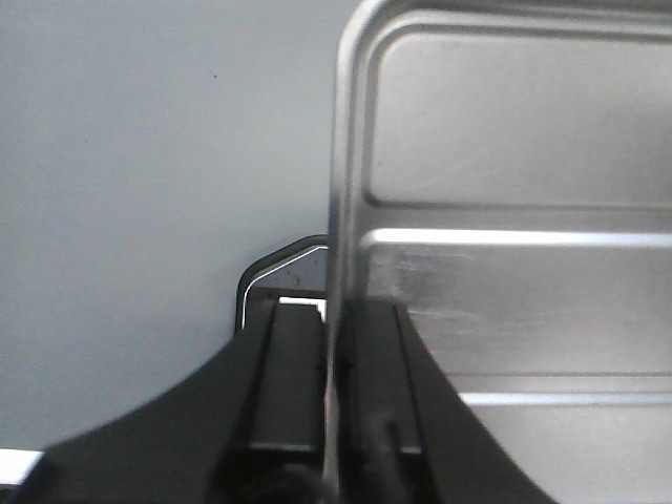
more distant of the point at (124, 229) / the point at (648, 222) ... point at (124, 229)
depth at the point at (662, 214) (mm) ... 142
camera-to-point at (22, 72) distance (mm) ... 989
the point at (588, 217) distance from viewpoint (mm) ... 142
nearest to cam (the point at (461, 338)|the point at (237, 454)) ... point at (237, 454)
